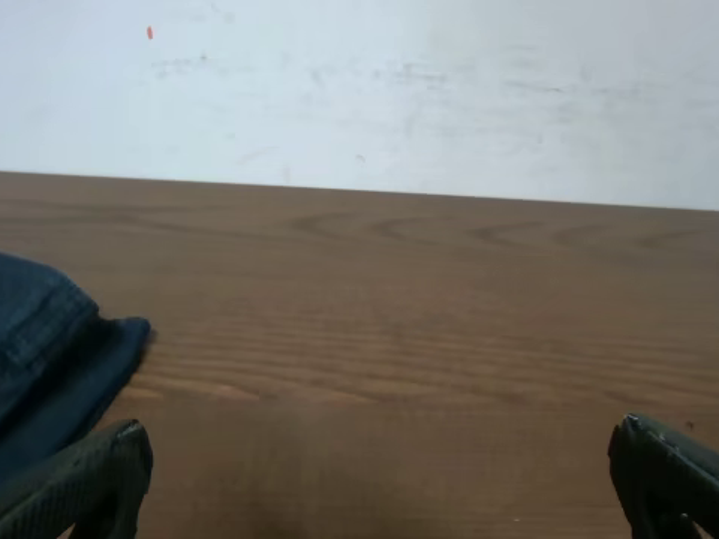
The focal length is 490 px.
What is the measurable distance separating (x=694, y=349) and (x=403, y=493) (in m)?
0.282

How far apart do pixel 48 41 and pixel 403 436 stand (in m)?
0.547

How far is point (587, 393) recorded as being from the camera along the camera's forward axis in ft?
1.100

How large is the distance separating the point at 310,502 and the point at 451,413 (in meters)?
0.107

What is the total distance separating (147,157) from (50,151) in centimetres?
11.3

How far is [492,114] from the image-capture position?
1.822ft

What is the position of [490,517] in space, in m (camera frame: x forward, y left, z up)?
(0.255, -0.070, -0.132)

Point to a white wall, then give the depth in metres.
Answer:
[379, 75], 0.533 metres

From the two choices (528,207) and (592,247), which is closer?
(592,247)

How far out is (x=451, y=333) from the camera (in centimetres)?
38.5

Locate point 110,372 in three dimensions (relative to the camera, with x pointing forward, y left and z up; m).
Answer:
(0.316, 0.159, -0.065)

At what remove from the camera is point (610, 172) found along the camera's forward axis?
59.5 cm

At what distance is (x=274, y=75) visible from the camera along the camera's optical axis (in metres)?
0.536

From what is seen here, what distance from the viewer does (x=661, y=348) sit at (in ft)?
1.252

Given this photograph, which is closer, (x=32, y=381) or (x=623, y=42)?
(x=32, y=381)

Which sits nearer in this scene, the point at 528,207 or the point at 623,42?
the point at 623,42

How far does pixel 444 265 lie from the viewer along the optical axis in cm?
47.0

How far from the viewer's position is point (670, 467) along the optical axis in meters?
0.074
